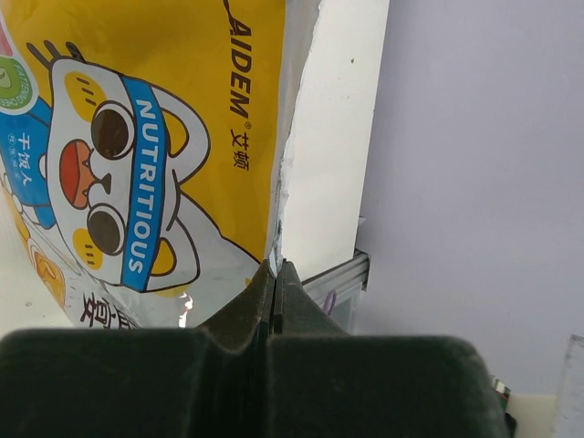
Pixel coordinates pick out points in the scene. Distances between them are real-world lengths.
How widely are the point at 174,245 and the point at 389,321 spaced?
0.698 meters

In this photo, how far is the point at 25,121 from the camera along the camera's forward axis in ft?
0.595

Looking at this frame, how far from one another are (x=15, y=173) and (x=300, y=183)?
0.397 meters

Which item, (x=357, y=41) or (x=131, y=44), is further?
(x=357, y=41)

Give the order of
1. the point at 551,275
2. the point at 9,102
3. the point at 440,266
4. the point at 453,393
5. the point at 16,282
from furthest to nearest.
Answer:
the point at 440,266, the point at 551,275, the point at 16,282, the point at 9,102, the point at 453,393

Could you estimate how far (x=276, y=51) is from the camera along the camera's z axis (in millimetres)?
127

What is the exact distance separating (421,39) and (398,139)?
0.547 feet

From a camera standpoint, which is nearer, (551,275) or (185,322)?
(185,322)

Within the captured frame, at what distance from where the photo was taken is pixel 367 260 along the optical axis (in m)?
0.781

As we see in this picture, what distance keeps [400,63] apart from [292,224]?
341mm

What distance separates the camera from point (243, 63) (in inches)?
5.21

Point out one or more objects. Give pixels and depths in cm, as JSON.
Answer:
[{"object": "blue-and-white cartoon animal", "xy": [118, 173], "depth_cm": 16.9}]

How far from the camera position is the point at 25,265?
0.328m

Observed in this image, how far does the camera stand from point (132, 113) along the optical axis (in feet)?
0.514

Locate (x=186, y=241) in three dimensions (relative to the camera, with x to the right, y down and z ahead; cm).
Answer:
(-5.1, 0.8, 16.9)

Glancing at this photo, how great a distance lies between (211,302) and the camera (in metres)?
0.178

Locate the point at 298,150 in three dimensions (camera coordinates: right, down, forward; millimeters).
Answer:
(7, -109, 533)

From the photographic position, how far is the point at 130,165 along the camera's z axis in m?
0.165
